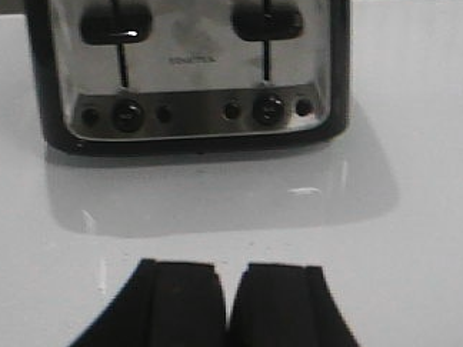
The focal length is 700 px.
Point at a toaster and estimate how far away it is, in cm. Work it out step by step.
Pixel: (187, 7)
Opposite edges: (27, 22), (347, 14)
Span in pixels = sqrt((347 - 27)^2 + (22 - 14)^2) = 320 px
Real span: about 24.7 cm
Depth = focal length * real span / span in pixels = 700 * 24.7 / 320 = 54.0 cm
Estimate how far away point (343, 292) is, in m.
0.46
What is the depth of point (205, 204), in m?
0.55
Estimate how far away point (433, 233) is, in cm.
51.2
